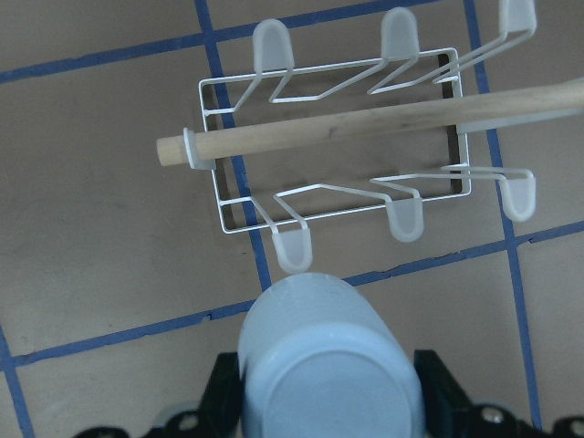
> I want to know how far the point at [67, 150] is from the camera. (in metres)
~0.359 m
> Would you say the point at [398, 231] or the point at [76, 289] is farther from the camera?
the point at [76, 289]
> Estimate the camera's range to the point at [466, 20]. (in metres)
~0.379 m
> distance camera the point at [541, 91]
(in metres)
~0.215 m
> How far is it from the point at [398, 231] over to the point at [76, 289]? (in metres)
~0.288 m
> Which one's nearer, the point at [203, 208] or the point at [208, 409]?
the point at [208, 409]
